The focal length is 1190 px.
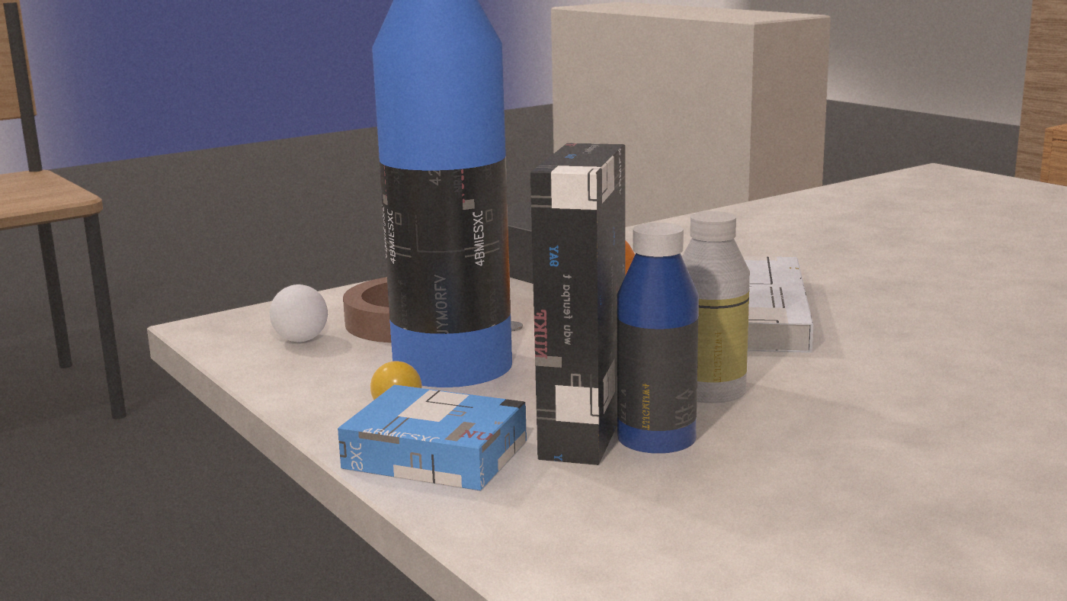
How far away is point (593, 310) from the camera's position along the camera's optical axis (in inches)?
26.92

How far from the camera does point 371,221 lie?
402.3cm

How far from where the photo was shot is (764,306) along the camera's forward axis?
0.921 meters

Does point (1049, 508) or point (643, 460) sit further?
point (643, 460)

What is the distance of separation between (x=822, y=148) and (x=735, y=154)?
0.225 m

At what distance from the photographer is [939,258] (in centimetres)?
111.4

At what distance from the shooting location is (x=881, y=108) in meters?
6.023

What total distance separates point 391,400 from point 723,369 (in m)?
0.221

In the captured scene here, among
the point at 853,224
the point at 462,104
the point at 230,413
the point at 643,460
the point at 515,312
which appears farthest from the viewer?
the point at 853,224

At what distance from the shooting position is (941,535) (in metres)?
0.624

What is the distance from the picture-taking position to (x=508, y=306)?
0.856 meters

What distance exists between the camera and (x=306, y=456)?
74.2cm

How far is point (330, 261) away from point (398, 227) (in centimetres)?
279.0

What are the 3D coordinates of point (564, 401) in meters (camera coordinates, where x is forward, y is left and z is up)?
(0.706, -0.018, -0.060)

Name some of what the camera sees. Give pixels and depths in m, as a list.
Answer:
- bottle [719,306]: 0.779 m
- box [434,436]: 0.692 m

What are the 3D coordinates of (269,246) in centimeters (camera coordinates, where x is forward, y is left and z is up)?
(374.2, 83.0, 16.9)

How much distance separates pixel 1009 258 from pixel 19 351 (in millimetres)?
2440

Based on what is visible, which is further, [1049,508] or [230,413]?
[230,413]
